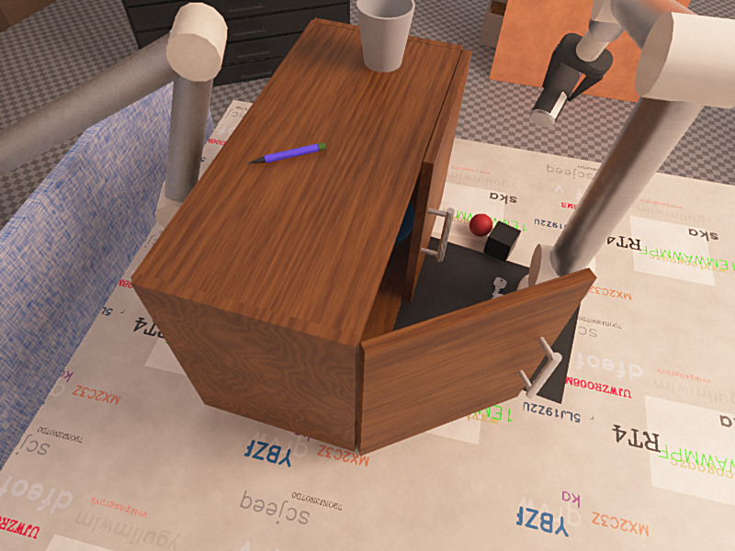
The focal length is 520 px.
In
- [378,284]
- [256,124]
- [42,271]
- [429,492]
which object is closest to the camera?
[378,284]

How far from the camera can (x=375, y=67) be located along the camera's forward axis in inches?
28.23

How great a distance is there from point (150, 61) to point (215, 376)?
38.2 centimetres

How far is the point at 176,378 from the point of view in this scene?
78.6 cm

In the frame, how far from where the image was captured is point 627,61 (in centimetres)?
207.8

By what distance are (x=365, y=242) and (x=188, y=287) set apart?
182 mm

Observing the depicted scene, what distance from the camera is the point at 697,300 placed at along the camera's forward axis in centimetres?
89.2

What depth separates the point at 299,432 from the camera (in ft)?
2.405

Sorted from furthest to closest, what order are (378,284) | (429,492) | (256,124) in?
(429,492), (256,124), (378,284)

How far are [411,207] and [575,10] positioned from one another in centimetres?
154.8

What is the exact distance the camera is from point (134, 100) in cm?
63.6

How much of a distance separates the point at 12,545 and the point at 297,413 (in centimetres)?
39.0

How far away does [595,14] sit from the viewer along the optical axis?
783 mm

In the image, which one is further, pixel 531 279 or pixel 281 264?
pixel 531 279

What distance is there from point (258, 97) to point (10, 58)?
89.28 inches

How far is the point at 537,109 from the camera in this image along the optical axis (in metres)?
1.028

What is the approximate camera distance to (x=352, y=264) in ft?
1.730

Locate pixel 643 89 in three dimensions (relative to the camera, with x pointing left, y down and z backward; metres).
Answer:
(-0.256, -0.172, -0.481)

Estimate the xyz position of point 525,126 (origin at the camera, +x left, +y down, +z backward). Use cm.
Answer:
(-63.8, -60.5, -210.4)

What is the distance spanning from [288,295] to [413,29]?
2.353m

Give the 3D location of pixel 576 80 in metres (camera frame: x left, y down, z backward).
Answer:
(-0.419, -0.392, -1.042)

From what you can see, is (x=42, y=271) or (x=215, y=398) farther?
(x=42, y=271)

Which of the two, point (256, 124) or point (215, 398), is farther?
point (215, 398)
